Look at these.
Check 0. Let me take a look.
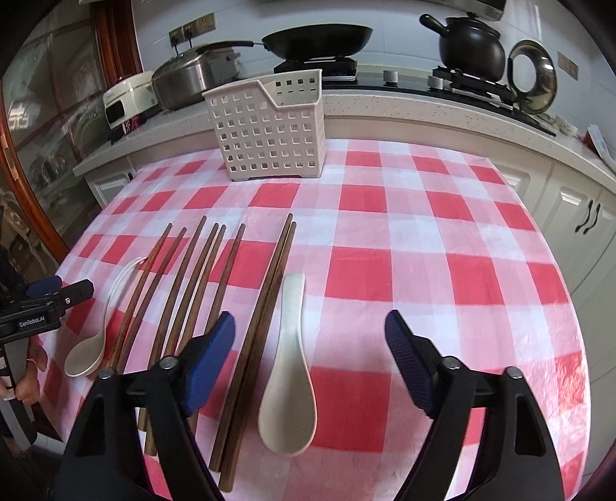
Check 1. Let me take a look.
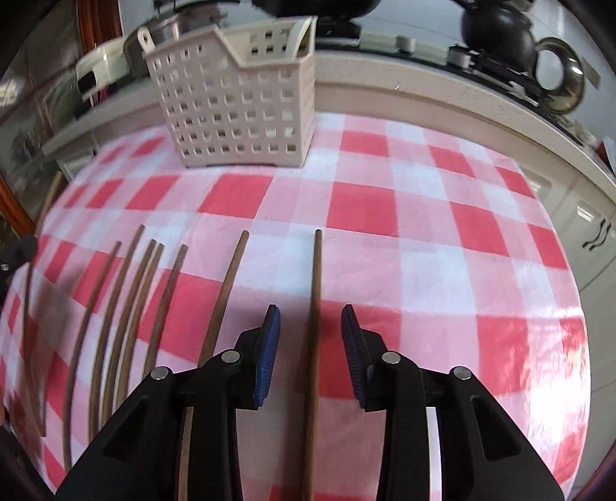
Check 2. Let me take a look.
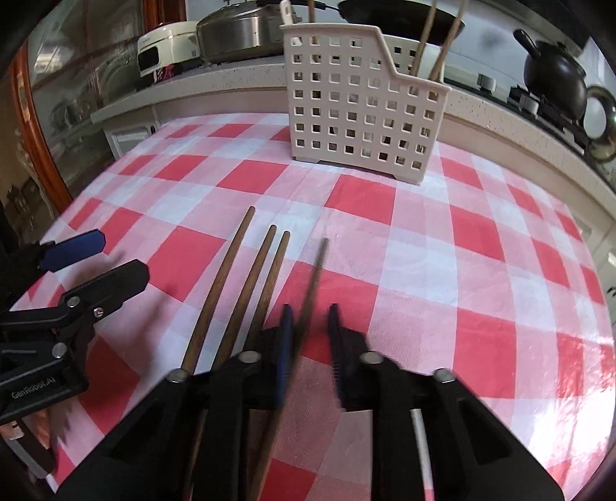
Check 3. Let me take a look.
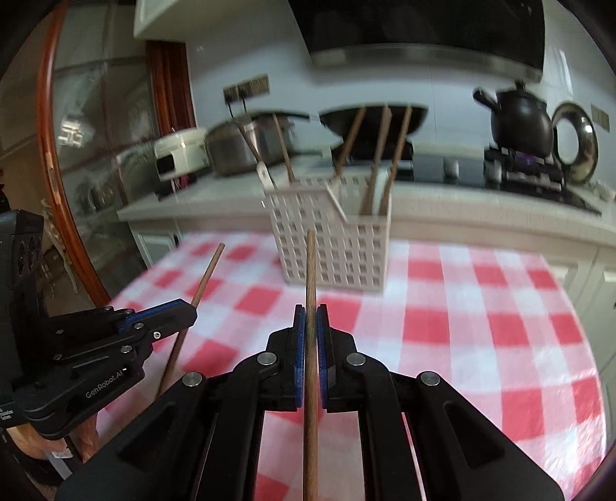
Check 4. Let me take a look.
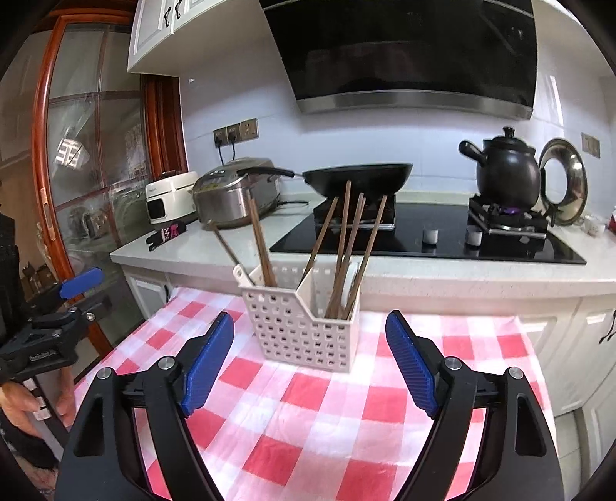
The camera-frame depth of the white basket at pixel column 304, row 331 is 0.298 meters.
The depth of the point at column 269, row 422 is 0.248 meters.
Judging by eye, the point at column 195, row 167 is 1.123 meters from the camera.
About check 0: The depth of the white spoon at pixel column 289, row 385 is 0.133 meters.
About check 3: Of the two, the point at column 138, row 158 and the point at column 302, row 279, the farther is the point at column 138, row 158.
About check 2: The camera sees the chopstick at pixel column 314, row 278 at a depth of 0.147 meters.
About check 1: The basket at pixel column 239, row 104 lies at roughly 0.167 meters from the camera.
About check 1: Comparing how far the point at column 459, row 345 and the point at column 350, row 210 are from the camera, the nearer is the point at column 459, row 345.
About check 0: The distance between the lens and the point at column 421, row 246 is 0.216 meters.
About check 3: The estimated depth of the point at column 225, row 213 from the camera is 0.499 meters.
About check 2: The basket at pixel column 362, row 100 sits 0.170 meters from the camera.
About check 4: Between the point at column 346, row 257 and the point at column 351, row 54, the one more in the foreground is the point at column 346, row 257.
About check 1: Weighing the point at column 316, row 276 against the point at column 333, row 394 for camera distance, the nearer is the point at column 333, row 394.
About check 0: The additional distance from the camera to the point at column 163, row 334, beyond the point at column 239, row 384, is 0.029 meters.
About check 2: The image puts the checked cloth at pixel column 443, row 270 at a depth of 0.150 meters.
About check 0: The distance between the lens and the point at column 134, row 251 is 0.258 meters.
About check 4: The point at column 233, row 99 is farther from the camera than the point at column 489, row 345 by 0.604 meters.
